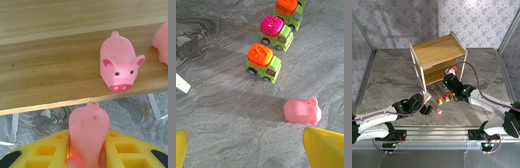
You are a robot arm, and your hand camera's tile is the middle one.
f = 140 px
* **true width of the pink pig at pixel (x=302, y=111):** 4.2 centimetres.
